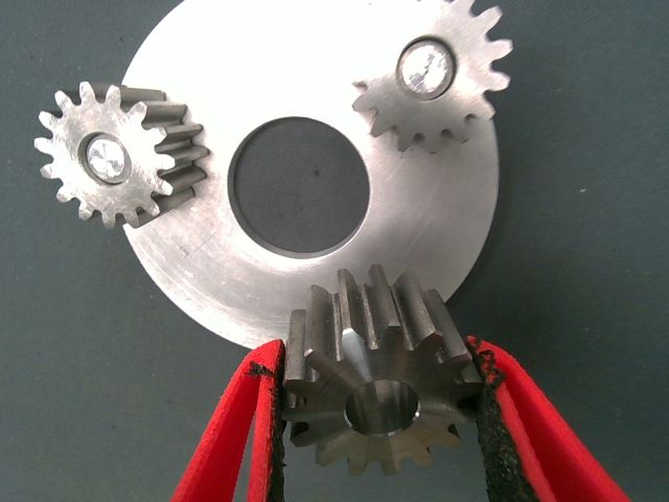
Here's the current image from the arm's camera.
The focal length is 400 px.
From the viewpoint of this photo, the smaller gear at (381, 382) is 0.089m away.
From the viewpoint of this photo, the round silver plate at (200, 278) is 0.161m away.
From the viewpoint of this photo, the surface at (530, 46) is 0.134m away.
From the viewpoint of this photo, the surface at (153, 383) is 0.188m away.
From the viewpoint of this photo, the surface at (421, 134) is 0.117m away.
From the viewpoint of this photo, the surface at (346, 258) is 0.156m away.
